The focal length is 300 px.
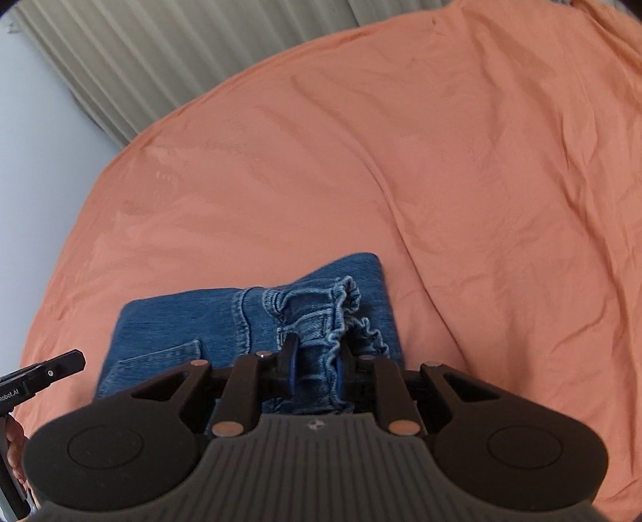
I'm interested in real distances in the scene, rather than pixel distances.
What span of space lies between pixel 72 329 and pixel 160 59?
3.711 feet

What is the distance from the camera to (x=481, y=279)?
0.19 meters

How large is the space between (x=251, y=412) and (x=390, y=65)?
45.0 centimetres

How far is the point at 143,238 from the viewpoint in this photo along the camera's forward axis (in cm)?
37.4

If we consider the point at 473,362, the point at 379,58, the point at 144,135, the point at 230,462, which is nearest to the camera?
the point at 230,462

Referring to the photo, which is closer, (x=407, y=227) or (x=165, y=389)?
(x=165, y=389)

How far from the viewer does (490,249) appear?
0.20m

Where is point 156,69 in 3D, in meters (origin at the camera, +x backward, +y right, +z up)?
(-0.887, -0.718, 0.861)

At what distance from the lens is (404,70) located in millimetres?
328

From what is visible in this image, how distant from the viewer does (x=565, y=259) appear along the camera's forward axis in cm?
16.4

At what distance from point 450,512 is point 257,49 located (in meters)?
1.28

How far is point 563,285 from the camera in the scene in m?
0.16

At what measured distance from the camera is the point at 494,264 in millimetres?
188

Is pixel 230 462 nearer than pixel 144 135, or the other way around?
pixel 230 462

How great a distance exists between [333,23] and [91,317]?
1.16m

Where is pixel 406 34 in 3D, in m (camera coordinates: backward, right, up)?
(-0.386, 0.139, 0.419)

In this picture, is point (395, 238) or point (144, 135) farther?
point (144, 135)

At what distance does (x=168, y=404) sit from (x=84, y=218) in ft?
2.55

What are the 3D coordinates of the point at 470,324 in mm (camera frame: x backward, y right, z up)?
(-179, 94, -33)

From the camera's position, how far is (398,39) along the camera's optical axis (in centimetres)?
38.3

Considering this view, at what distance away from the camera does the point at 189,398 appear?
0.07 metres

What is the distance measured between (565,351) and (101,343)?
1.597 feet

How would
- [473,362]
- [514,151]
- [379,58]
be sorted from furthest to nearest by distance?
[379,58]
[514,151]
[473,362]
